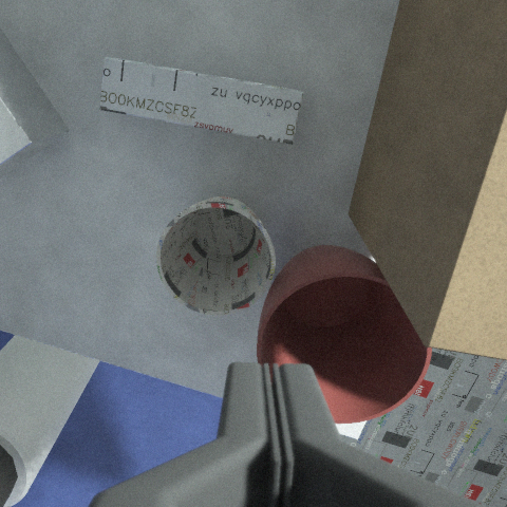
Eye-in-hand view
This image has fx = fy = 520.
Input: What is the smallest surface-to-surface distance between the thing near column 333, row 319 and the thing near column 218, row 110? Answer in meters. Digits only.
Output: 0.06
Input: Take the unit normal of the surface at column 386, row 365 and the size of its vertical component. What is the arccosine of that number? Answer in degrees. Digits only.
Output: 83
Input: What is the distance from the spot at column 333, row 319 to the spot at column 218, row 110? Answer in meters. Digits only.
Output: 0.16
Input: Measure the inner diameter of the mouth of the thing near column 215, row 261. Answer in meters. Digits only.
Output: 0.06
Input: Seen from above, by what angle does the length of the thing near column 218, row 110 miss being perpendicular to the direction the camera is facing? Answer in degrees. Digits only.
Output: 11
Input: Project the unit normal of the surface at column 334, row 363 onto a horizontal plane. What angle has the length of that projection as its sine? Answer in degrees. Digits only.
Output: 79
